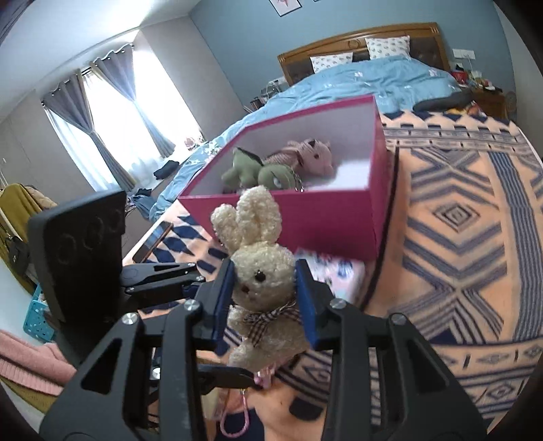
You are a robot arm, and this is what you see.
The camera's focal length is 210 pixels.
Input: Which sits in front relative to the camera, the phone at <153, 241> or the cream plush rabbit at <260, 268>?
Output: The cream plush rabbit
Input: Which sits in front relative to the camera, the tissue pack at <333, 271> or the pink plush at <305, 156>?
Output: The tissue pack
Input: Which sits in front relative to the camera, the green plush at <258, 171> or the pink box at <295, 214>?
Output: The pink box
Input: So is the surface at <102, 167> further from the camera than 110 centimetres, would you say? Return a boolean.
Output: True
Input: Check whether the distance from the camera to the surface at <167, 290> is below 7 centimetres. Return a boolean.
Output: False
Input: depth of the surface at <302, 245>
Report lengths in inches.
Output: 9.8 inches
